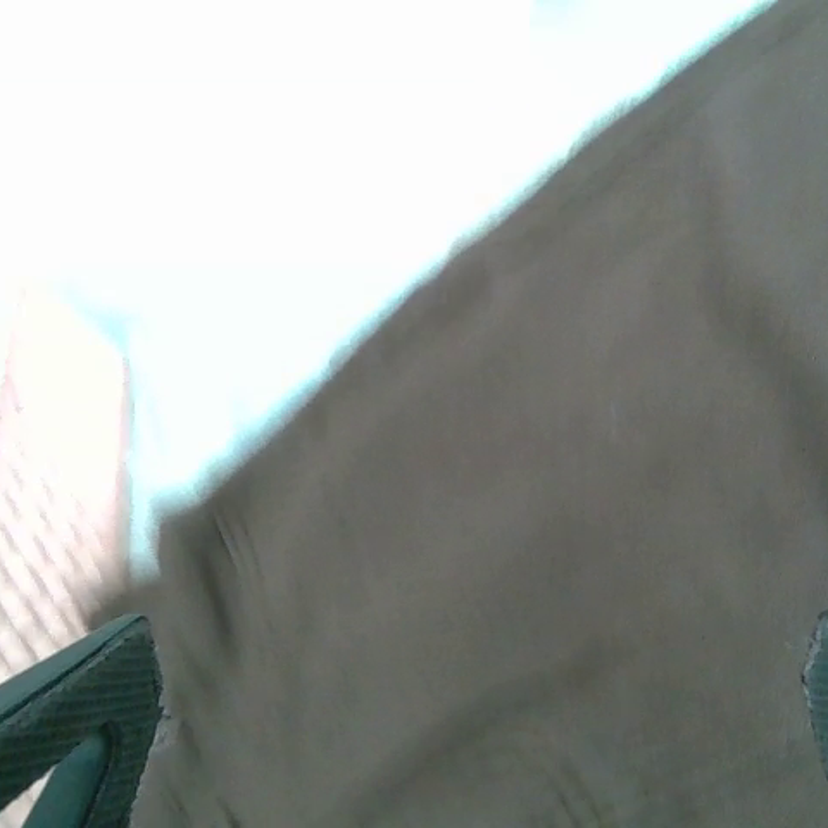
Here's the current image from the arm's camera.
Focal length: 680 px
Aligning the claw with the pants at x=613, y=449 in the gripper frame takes 1.9 inches right and 1.9 inches down.
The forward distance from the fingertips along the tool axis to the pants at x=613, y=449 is 5.7 inches.
